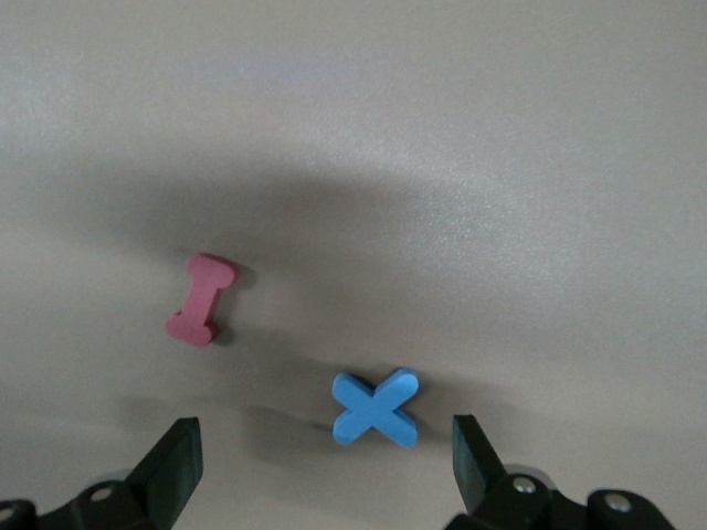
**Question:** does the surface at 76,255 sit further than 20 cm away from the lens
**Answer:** No.

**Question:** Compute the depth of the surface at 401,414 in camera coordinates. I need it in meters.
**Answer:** 0.157 m.

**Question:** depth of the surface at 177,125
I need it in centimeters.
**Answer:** 14.7 cm.

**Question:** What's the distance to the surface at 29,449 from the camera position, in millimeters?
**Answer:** 164 mm.

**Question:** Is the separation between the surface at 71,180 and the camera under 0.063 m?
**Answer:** No.

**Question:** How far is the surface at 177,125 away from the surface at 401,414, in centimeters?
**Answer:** 13.0 cm.

